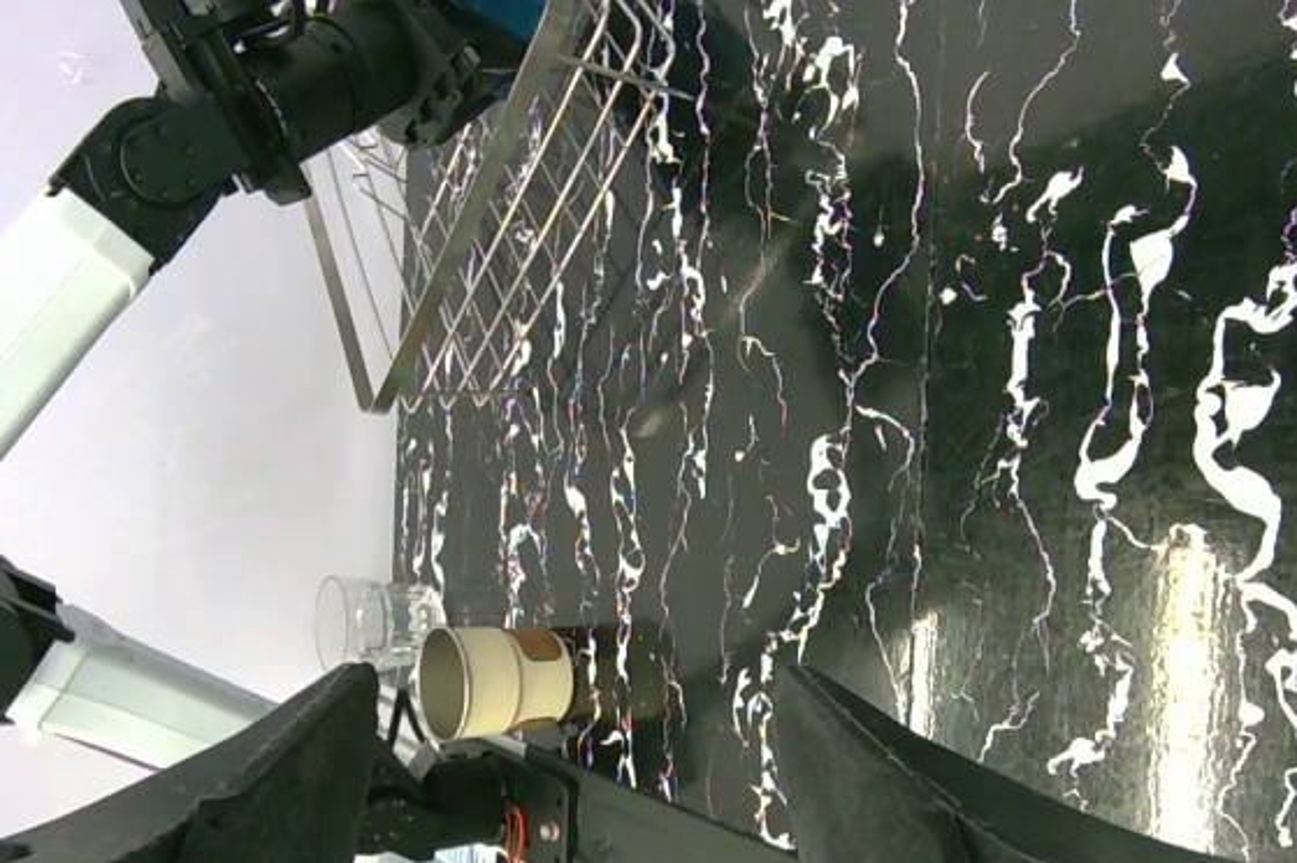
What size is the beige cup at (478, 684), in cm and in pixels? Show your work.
Real size ≈ 10.6 cm
Endpoints: (418, 684), (574, 684)
Size in pixels = 574 − 418 = 156 px
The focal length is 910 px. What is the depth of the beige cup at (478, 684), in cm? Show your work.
Distance from the camera = focal length × real size / size in pixels = 910 × 10.6 / 156 = 61.8 cm
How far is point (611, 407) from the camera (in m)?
0.578
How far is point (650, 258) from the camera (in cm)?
54.4
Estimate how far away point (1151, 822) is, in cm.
30.8
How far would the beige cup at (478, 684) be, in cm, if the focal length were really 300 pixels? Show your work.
Distance from the camera = focal length × real size / size in pixels = 300 × 10.6 / 156 = 20.4 cm
